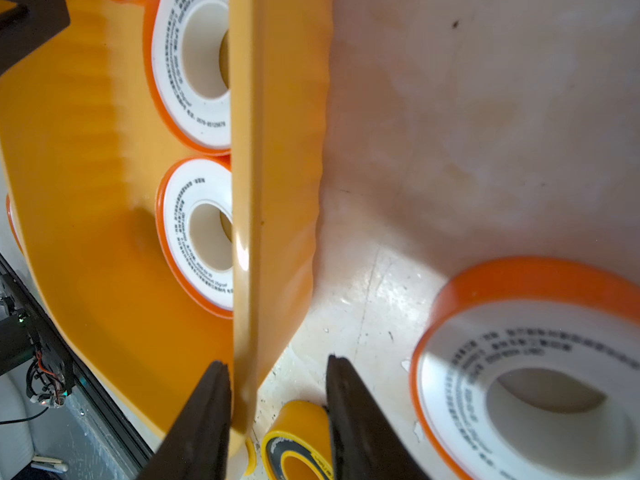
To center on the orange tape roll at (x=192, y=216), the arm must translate left.
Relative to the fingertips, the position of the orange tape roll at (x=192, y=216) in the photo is higher.
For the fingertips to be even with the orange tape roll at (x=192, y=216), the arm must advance 2.8 in.
